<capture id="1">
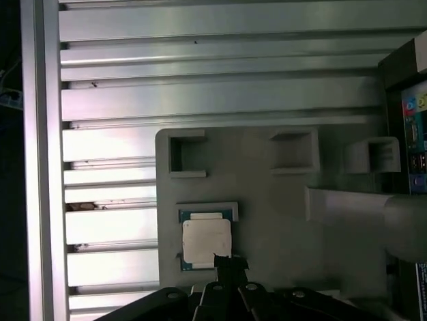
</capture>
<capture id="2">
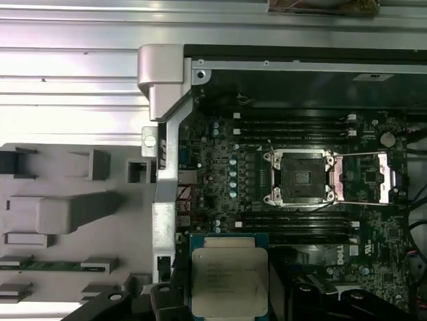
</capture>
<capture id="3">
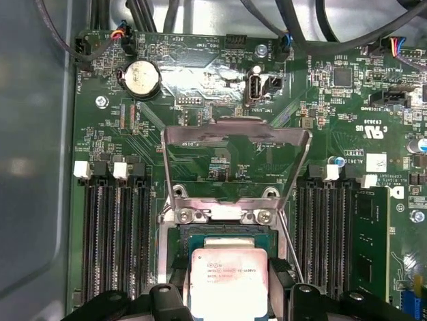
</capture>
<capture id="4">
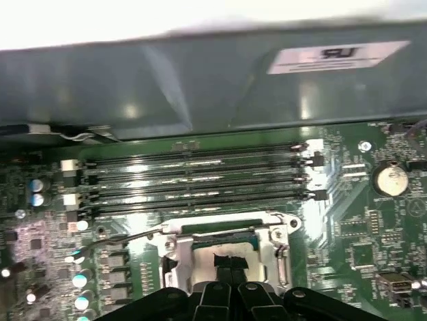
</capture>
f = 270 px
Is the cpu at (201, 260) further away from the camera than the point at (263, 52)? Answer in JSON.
{"value": true}
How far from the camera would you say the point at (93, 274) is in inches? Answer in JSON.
{"value_in": 7}
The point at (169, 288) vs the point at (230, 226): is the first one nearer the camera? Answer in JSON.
{"value": true}
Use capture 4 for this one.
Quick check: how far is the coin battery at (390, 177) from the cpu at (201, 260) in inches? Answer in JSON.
{"value_in": 5}
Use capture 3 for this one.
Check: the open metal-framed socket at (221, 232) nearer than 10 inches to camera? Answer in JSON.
{"value": true}
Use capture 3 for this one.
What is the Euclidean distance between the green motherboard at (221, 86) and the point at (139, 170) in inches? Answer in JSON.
{"value_in": 3}
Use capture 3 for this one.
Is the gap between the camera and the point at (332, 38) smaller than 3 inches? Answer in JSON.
{"value": false}
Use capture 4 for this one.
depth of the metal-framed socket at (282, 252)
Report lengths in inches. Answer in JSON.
{"value_in": 7}
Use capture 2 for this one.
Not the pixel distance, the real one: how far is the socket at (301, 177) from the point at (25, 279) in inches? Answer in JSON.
{"value_in": 15}
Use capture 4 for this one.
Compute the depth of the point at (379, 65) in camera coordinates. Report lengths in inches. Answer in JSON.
{"value_in": 3}
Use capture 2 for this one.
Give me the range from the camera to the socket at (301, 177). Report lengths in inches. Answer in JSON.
{"value_in": 14}
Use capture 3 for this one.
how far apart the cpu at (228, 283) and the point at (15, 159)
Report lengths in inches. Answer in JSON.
{"value_in": 5}
